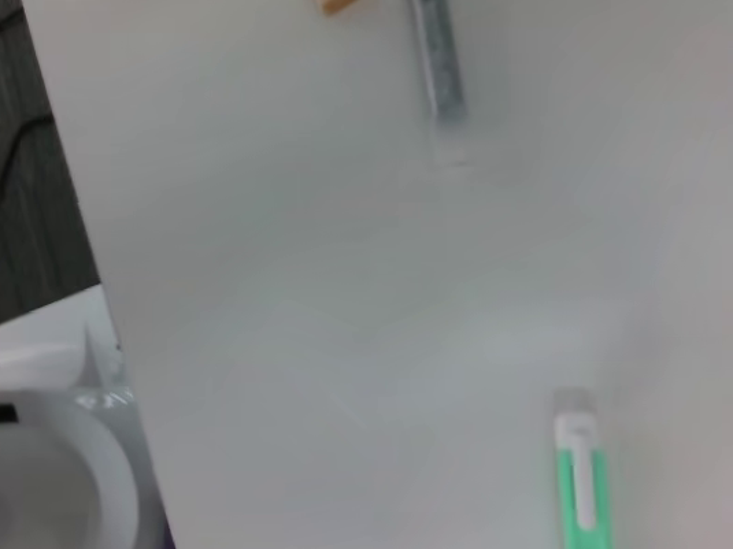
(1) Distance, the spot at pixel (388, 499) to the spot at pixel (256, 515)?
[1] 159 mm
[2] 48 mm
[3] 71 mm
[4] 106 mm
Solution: [2] 48 mm
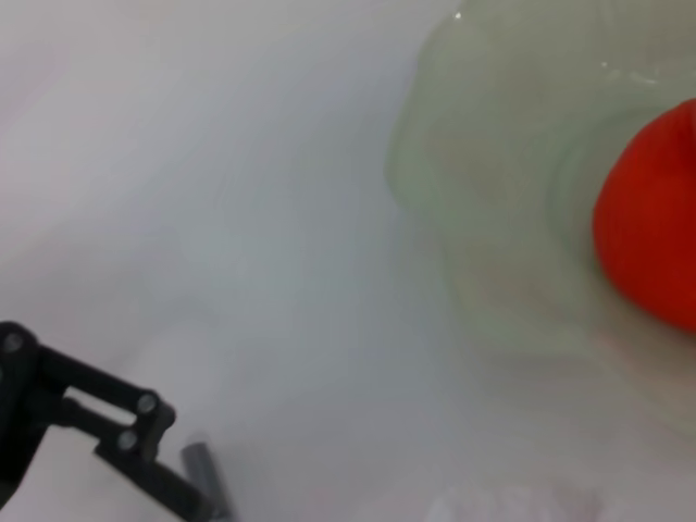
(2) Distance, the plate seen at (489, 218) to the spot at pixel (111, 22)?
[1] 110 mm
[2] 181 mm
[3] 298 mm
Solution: [3] 298 mm
